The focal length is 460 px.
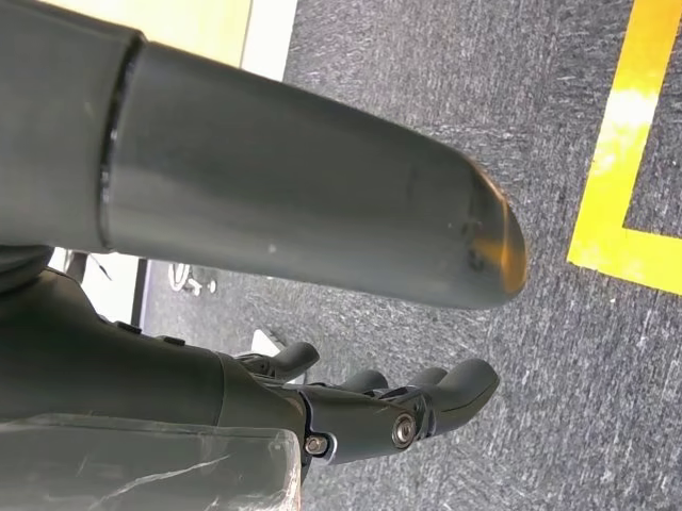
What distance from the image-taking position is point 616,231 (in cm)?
46.4

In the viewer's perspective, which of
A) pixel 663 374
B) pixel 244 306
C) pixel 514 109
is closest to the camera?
pixel 663 374

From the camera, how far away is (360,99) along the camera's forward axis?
85.3 cm

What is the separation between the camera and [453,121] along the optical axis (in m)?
0.663

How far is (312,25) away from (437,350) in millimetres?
765

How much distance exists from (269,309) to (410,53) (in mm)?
643

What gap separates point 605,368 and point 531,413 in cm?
10.8

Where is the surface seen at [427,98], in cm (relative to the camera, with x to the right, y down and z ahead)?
(13.6, -24.5, 71.0)

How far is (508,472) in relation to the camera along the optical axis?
54.7 centimetres

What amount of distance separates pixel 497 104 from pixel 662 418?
1.355 ft

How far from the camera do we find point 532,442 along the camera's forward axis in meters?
0.524

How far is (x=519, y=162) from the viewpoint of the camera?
567 millimetres

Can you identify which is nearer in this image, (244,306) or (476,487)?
(476,487)

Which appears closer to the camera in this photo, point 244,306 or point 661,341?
point 661,341

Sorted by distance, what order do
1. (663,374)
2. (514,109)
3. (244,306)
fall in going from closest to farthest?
(663,374) → (514,109) → (244,306)

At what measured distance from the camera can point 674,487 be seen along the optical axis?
0.406 m

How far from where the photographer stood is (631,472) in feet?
1.427

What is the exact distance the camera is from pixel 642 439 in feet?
1.411

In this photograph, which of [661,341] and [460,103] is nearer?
[661,341]

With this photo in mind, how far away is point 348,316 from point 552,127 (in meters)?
0.467

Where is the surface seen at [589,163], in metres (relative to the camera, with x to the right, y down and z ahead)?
(0.275, -0.102, 0.493)

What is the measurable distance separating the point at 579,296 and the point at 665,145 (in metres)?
0.173

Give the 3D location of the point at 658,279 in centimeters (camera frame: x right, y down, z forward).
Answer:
(30.9, 2.3, 42.9)
